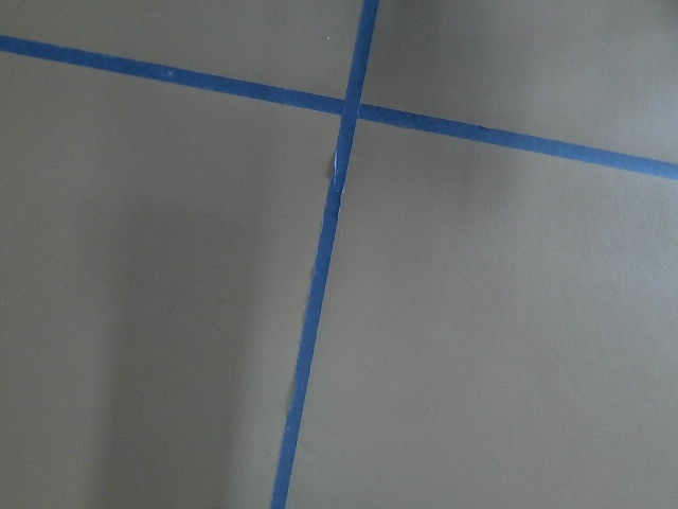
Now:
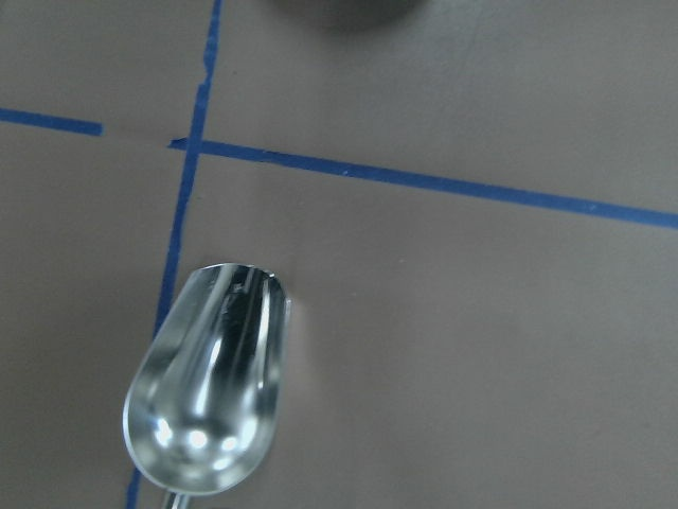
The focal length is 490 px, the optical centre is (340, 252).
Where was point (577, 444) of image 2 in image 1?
[156, 321]
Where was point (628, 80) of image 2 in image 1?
out of view
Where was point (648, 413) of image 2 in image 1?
[227, 287]
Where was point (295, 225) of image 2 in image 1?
out of view
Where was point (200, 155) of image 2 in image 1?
out of view
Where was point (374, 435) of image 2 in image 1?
out of view
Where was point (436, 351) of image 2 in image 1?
[10, 227]
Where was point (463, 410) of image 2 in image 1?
[39, 289]
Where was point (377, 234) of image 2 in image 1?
out of view
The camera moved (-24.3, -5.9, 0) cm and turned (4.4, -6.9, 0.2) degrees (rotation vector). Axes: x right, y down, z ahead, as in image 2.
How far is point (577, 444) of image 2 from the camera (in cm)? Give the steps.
Match in image 1: (156, 321)
Lens distortion: small
Corrected for the turn = (156, 321) rotated by (-4.4, 6.9, -0.2) degrees = (219, 357)
Parallax in x = 219 - 577 = -358 px
Pixels from centre = 219 - 340 = -121 px
Depth = (focal length · move right - pixels from centre · move ahead) / parallax = (490 · (-24.3) - (-121) · 0) / (-358) = (-11907 - 0) / (-358) = -11907 / (-358) = 33.3 cm
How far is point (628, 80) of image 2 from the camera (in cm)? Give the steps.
Match in image 1: out of view, so can't triangulate
Depth by eye ≈ 33.5 cm
